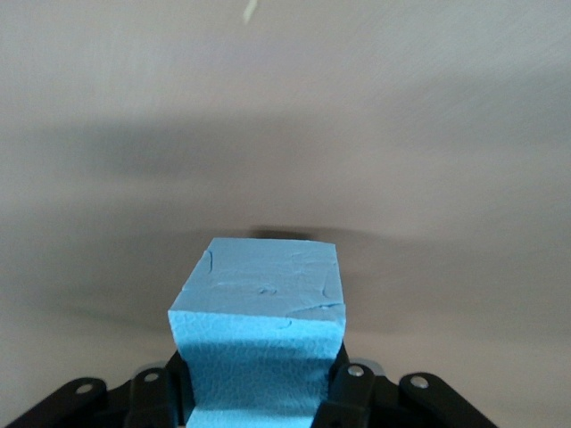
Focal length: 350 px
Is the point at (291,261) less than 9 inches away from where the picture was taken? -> Yes.
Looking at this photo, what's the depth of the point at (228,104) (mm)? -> 172 millimetres.
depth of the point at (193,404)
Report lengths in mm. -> 130 millimetres.
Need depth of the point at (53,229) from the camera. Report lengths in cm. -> 20.8 centimetres.
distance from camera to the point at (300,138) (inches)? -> 6.9 inches.
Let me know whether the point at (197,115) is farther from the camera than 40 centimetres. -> No.
